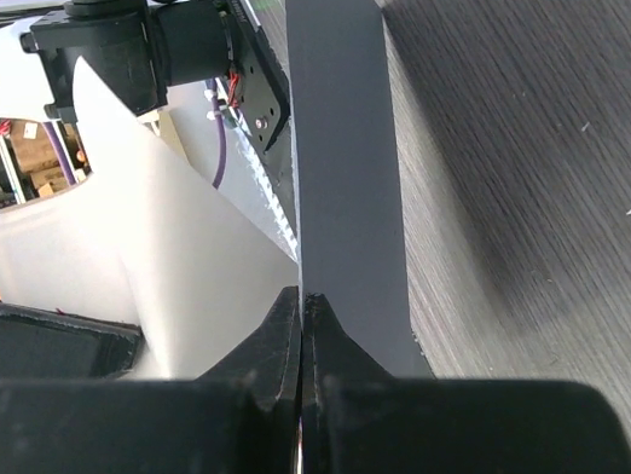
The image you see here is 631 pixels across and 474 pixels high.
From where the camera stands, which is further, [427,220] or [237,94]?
[237,94]

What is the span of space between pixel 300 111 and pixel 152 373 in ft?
0.303

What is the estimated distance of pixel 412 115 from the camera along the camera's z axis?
0.823 feet

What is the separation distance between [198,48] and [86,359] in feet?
0.982

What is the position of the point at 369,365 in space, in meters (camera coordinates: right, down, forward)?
(0.010, 0.024, 0.086)

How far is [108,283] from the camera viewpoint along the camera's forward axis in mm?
151

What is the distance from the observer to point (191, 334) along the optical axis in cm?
14.5

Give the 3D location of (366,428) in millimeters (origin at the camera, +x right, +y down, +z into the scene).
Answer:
(3, 13, 32)

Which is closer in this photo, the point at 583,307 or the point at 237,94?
the point at 583,307

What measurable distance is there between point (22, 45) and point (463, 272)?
1.054 ft

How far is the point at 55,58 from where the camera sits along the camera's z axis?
320 millimetres

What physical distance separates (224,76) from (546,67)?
309 mm

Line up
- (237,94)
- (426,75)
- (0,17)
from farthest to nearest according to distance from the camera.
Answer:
(0,17) → (237,94) → (426,75)

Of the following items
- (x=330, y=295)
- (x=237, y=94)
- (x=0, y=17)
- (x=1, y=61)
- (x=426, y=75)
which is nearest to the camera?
(x=330, y=295)

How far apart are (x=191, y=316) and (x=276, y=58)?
0.267 metres

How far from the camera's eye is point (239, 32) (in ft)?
1.233

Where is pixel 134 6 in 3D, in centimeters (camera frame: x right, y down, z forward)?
(-13.0, -16.6, 33.9)

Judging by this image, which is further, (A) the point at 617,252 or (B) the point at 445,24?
(B) the point at 445,24

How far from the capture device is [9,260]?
0.483 ft

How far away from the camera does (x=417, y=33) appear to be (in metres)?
0.228

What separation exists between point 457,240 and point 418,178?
0.132 feet

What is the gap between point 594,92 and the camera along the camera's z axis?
166 millimetres

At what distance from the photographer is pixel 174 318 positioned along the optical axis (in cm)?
14.4
